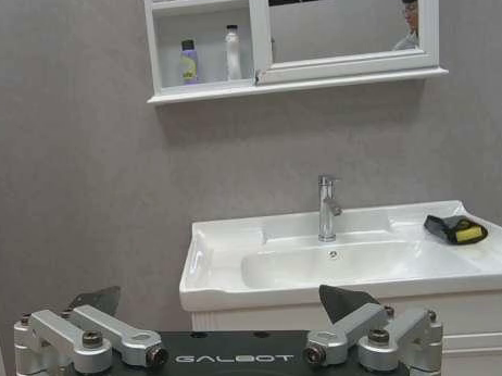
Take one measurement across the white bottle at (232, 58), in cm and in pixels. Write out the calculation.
Real size ≈ 2.8 cm
Opposite edges: (231, 25), (234, 79)
Apparent size = sqrt((234 - 231)^2 + (79 - 25)^2) = 54 px
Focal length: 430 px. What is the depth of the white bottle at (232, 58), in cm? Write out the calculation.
Distance from the camera = focal length * real size / apparent size = 430 * 2.8 / 54 = 22.3 cm
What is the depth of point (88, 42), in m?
0.221
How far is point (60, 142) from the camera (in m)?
0.228
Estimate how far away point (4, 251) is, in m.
0.239
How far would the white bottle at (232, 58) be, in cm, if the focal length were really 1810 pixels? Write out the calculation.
Distance from the camera = focal length * real size / apparent size = 1810 * 2.8 / 54 = 93.9 cm
